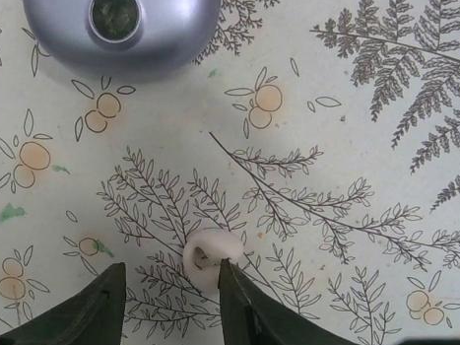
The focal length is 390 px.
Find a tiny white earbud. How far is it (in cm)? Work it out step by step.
Location: (209, 246)
Edge pixels: (191, 281), (226, 230)
Apparent size = sqrt((226 - 191)**2 + (281 - 230)**2) = 62 px
True size ~ 2.6 cm
Distance from the camera = focal length * true size / apparent size = 390 * 2.6 / 62 = 16.4 cm
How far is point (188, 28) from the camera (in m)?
0.12
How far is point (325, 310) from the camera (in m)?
0.17
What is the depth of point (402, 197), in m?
0.15
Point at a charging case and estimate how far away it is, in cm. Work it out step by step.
Location: (98, 26)
Edge pixels: (31, 27), (216, 27)
Apparent size = 216 - 31 = 185 px
True size ~ 5.9 cm
Distance from the camera = focal length * true size / apparent size = 390 * 5.9 / 185 = 12.4 cm
